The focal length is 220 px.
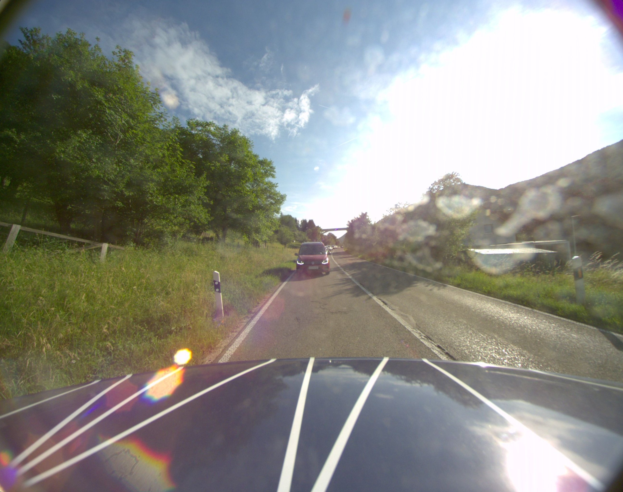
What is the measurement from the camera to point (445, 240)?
42.2 feet

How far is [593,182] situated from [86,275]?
46.1m

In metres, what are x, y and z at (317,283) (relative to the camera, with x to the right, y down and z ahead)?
(0.21, 1.55, 9.58)

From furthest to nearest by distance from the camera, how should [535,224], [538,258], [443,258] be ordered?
[535,224] > [443,258] > [538,258]

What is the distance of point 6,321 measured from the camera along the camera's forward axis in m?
3.04

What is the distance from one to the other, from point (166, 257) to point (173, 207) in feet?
7.21

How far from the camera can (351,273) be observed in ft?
40.8

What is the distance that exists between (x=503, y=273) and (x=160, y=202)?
47.0 ft

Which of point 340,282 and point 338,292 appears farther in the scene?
point 340,282

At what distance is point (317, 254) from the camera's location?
43.7 feet

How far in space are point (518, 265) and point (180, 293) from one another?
46.7ft

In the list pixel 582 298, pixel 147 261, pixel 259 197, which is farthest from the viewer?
pixel 259 197

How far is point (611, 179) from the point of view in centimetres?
2605

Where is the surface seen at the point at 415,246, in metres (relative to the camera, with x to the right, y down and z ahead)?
(6.57, -0.15, 13.97)

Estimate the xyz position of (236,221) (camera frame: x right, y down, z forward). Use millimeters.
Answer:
(-6310, -2224, 18167)

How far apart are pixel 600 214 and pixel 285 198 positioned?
3638 centimetres

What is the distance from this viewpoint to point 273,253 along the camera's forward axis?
25009 mm

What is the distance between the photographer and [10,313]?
331 centimetres

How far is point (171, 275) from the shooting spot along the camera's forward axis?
700 cm

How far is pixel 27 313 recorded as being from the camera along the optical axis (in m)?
3.48

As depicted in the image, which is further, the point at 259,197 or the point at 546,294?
the point at 259,197

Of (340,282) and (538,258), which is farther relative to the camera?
(538,258)

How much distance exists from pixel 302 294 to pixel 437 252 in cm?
1077
